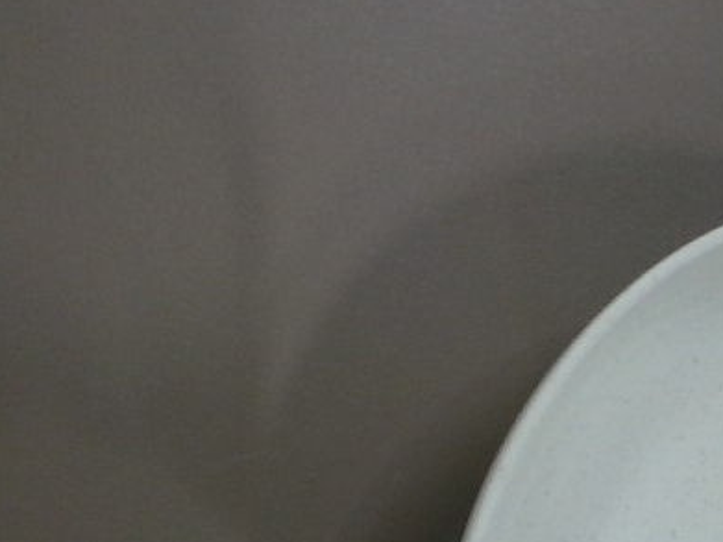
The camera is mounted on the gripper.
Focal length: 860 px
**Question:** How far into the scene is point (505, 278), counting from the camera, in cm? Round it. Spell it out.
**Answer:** twenty-one centimetres

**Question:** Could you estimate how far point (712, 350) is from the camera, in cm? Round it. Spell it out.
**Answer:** twenty centimetres

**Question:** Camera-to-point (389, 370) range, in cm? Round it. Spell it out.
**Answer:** twenty centimetres

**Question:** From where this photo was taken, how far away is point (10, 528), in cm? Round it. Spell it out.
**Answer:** nineteen centimetres

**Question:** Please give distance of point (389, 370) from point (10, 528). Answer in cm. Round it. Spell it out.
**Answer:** nine centimetres

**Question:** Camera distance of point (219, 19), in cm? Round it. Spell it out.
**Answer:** twenty centimetres

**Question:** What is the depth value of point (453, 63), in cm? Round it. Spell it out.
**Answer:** twenty-one centimetres

